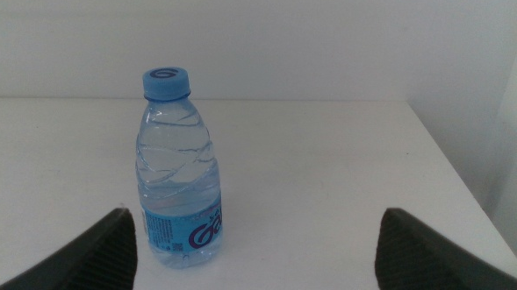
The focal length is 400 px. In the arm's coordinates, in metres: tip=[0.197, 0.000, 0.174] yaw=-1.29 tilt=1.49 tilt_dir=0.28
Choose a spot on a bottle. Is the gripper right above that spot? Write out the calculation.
Bottle: pixel (176, 161)
Going straight down, the gripper lands: below the picture
Offset right in the picture ≈ -0.051 m
Offset up in the picture ≈ 0.153 m
Picture right, in the arm's axes = (cos(yaw), sin(yaw)) = (cos(-1.29), sin(-1.29)) = (0.277, -0.961)
Picture up, in the arm's axes = (-sin(yaw), cos(yaw)) = (0.961, 0.277)
Move = offset right × picture right + offset up × picture up = -0.051 × (0.277, -0.961) + 0.153 × (0.961, 0.277) = (0.133, 0.091) m
New position = tip + move = (0.197, 0.000) + (0.133, 0.091) = (0.330, 0.091) m
Distance to move = √(0.133² + 0.091²) = 0.161 m
Lined up (within 0.02 m)? 0.161 ≥ 0.02, so no
